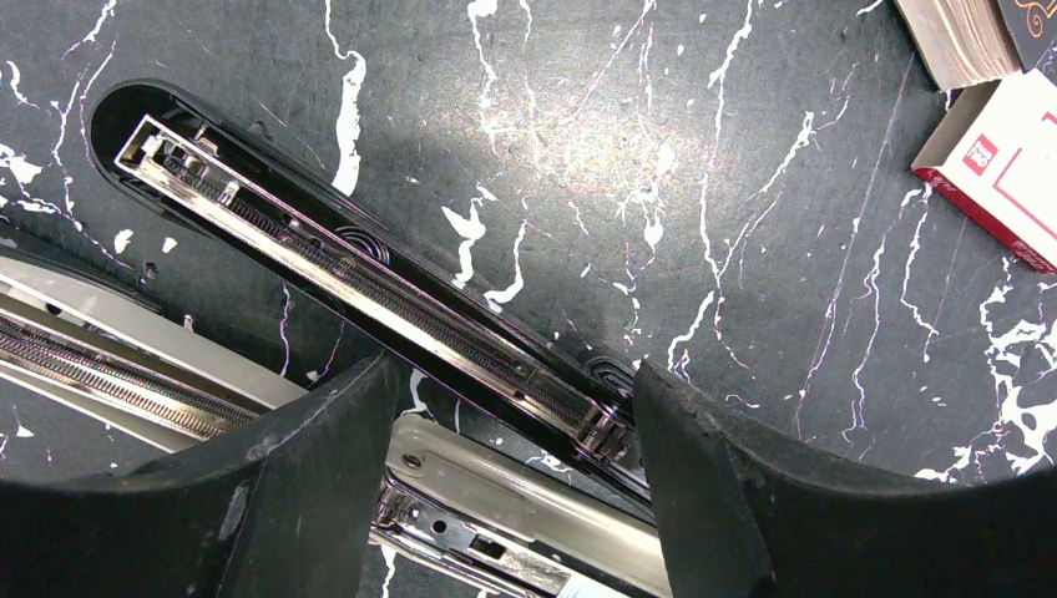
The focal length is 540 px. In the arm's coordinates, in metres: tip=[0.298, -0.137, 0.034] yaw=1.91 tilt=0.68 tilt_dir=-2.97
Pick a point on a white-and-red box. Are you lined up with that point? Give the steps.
White-and-red box: at (985, 161)
Spot straight below the gripper: (510, 368)
Offset right in the picture ≈ 0.147 m
Offset up in the picture ≈ 0.058 m
Picture right, in the arm's axes = (cos(yaw), sin(yaw)) = (cos(1.91), sin(1.91)) = (-0.333, 0.943)
Picture up, in the arm's axes = (-sin(yaw), cos(yaw)) = (-0.943, -0.333)
Move = offset right * picture right + offset up * picture up = 0.147 * (-0.333, 0.943) + 0.058 * (-0.943, -0.333) = (-0.104, 0.119) m
Target = tip + move = (0.298, -0.137) + (-0.104, 0.119) = (0.194, -0.018) m
Length of the move = sqrt((-0.104)^2 + 0.119^2) = 0.158 m
Lined up (within 0.02 m)? 0.158 >= 0.02, so no
